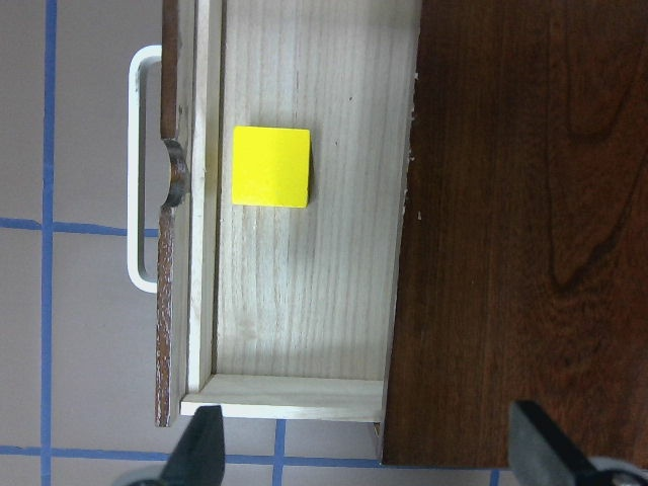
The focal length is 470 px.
Operator: Would the block go between two walls 1 inch apart?
Robot: No.
Operator: what depth is the white handle at
In inches, please.
Robot: 11.9 inches or so.
Operator: What distance separates the block from the camera? In inches, please.
Robot: Its depth is about 11.6 inches.
